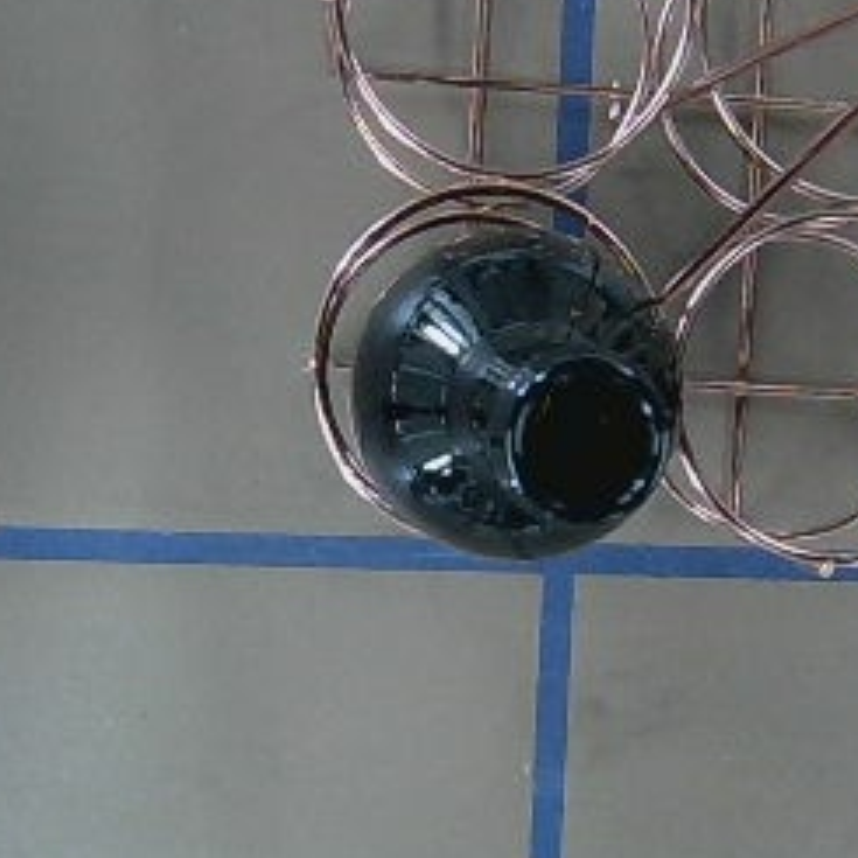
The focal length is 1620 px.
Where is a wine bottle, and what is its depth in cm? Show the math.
Pixel: (450, 421)
Edge pixels: (514, 232), (514, 555)
Size in the image = 555 - 232 = 323 px
Physical size ≈ 6.8 cm
Distance = focal length · physical size / size in the image = 1620 · 6.8 / 323 = 34.1 cm
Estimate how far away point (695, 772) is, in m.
0.51
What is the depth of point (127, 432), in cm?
49.1
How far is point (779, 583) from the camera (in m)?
0.51
